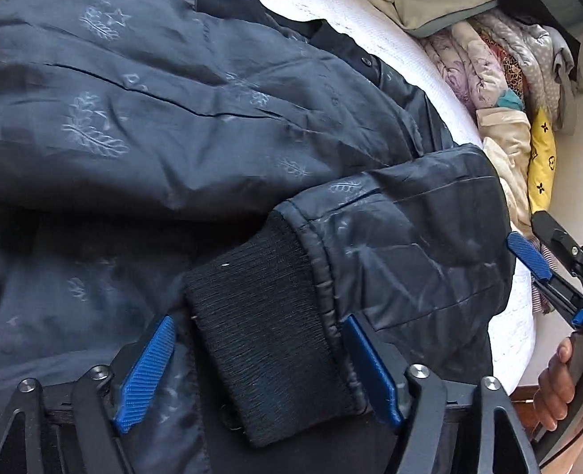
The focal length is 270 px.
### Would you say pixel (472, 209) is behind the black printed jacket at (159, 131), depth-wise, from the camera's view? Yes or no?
Yes.

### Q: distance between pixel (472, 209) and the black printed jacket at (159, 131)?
roughly 20.8 cm

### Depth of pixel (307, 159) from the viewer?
Maybe 14.5 cm.

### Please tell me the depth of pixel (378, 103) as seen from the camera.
Somewhere near 19.9 cm.

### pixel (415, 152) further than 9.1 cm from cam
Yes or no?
Yes.

